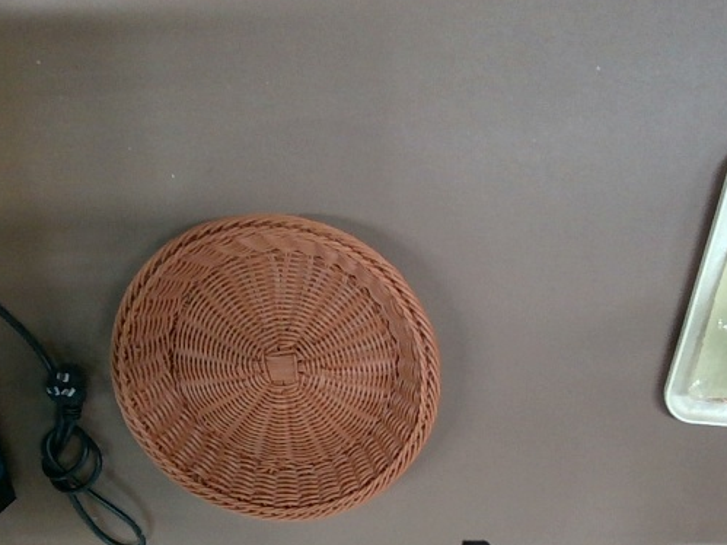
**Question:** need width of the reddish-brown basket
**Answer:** 28.9 centimeters

